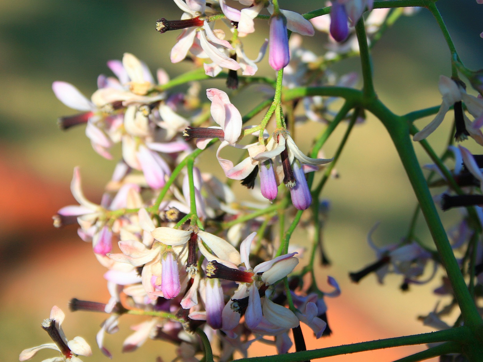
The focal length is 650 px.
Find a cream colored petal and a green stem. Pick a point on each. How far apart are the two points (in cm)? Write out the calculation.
Cream colored petal: pixel (171, 236), depth ~ 11.4 cm
Green stem: pixel (427, 208), depth ~ 12.3 cm
Gap across the image ~ 4.7 cm
Depth gap = 12.3 - 11.4 = 0.9 cm
Distance = sqrt(gap across the image**2 + depth gap**2) = sqrt(4.7**2 + 0.9**2) = 4.8 cm
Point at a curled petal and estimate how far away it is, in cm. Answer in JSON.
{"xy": [220, 247], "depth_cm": 11.5}
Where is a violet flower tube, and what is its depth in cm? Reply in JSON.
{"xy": [278, 42], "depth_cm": 10.8}
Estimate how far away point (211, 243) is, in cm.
11.5
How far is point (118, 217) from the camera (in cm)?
13.7
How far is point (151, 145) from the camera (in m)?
0.147
